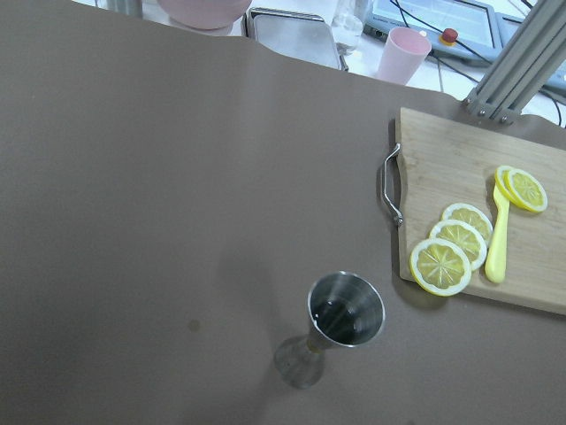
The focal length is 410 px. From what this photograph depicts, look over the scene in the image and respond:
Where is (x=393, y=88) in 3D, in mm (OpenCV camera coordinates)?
(153, -176, 570)

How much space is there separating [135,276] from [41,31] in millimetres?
354

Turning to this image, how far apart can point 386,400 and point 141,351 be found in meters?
0.200

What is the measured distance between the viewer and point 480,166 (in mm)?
491

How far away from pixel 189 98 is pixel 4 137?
193 millimetres

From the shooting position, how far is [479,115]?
0.561 meters

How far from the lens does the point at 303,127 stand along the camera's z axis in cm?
49.3

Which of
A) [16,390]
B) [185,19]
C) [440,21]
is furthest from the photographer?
[440,21]

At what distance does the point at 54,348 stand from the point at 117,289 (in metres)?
0.061

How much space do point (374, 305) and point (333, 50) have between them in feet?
1.878

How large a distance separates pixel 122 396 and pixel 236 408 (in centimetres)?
8.4

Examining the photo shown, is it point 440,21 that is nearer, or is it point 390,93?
point 390,93

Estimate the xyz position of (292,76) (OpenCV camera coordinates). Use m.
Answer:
(0.011, -0.182, 0.543)

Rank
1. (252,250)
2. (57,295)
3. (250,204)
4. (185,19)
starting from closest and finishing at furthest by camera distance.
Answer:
1. (57,295)
2. (252,250)
3. (250,204)
4. (185,19)

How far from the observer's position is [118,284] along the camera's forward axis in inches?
13.59

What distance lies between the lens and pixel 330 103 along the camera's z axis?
0.528 m

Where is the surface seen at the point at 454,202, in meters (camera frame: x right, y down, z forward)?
(0.186, -0.014, 0.449)

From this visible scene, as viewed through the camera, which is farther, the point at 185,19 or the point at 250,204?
the point at 185,19

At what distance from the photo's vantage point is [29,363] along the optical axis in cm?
29.9

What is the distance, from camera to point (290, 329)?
0.352 metres

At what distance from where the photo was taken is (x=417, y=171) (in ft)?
1.524

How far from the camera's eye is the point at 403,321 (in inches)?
14.83

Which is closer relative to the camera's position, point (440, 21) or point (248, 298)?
point (248, 298)
